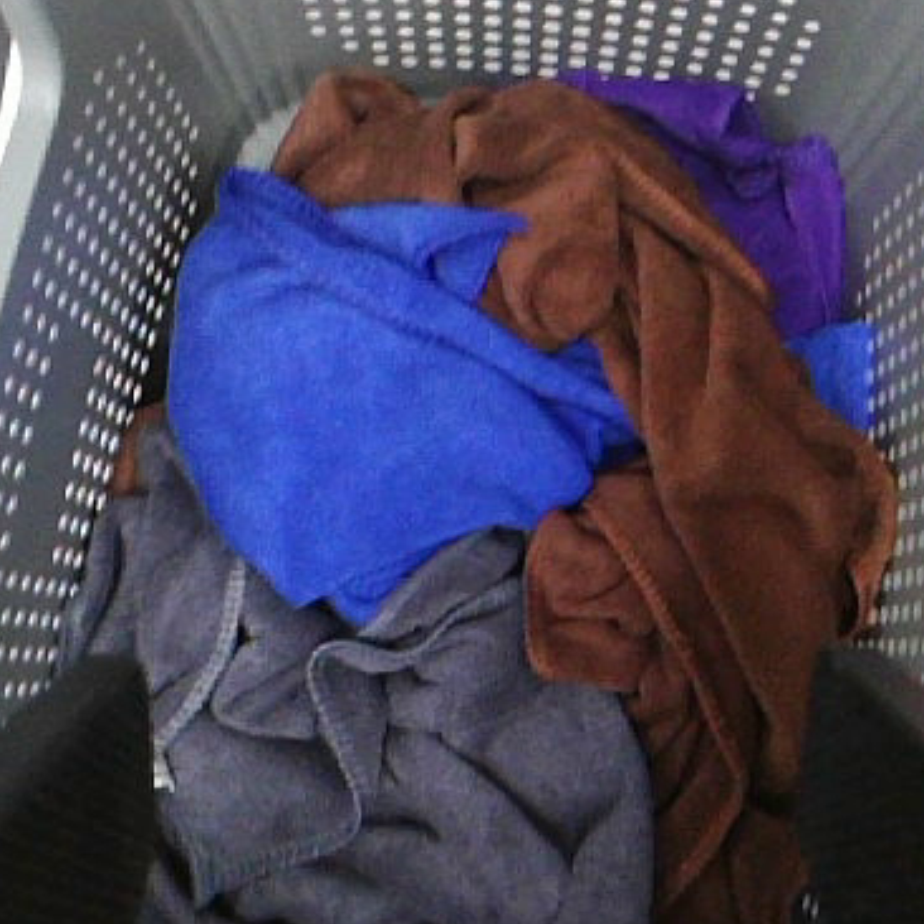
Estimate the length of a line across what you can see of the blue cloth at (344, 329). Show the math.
True span ≈ 13.6 cm
Opposite edges: (258, 173), (459, 535)
Apparent span = √((459 - 258)² + (535 - 173)²) = 414 px
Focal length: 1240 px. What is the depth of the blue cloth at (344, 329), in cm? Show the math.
Distance = focal length · true span / apparent span = 1240 · 13.6 / 414 = 40.7 cm
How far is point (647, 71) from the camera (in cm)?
44.5
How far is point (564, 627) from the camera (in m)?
0.38
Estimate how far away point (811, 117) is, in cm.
43.9
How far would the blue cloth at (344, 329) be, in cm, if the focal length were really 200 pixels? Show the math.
Distance = focal length · true span / apparent span = 200 · 13.6 / 414 = 6.6 cm
